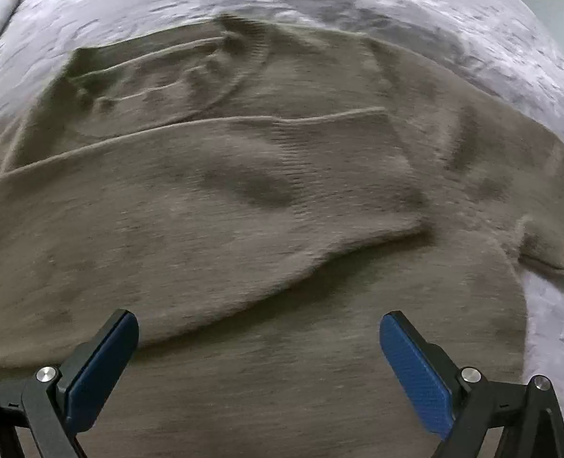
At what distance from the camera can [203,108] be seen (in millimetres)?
164

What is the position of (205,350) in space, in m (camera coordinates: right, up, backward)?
(-0.036, -0.060, -0.131)

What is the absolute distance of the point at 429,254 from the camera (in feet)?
0.501

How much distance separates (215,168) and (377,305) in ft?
0.374

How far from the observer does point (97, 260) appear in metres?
0.137

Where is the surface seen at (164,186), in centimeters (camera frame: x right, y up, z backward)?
(-6.4, 2.4, -15.1)

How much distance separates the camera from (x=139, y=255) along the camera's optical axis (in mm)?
141

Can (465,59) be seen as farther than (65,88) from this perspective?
Yes

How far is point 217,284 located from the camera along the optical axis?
0.458 feet

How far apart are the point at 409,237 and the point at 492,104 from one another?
15.5 cm

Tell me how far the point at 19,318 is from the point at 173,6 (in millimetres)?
264

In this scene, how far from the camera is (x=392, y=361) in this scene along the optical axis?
9.4cm

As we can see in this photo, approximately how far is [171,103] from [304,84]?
8.5cm

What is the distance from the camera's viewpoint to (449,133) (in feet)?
0.568

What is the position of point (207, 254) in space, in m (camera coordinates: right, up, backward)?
(-0.037, -0.013, -0.144)

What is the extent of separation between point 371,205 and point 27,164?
228 mm

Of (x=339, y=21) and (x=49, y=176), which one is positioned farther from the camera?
(x=339, y=21)

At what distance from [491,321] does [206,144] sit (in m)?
0.206

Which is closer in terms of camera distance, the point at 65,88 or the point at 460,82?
the point at 65,88

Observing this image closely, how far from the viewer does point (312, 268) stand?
0.146 meters

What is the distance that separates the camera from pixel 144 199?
148 millimetres
